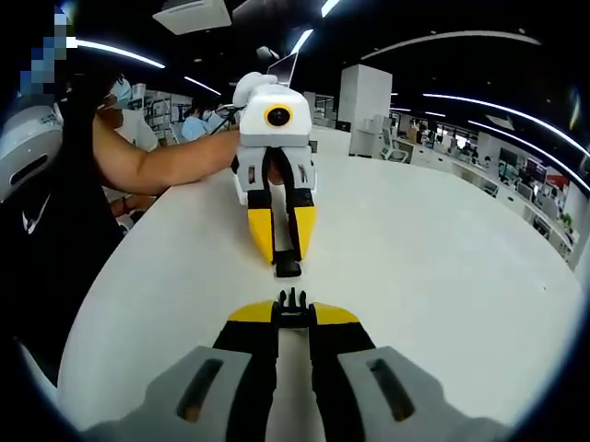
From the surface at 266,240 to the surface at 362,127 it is 489.4cm.
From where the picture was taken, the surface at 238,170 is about 18.9cm away.
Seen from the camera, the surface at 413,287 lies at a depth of 16.3cm.
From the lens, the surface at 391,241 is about 22.4cm away.
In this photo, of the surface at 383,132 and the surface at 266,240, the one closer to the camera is the surface at 266,240.
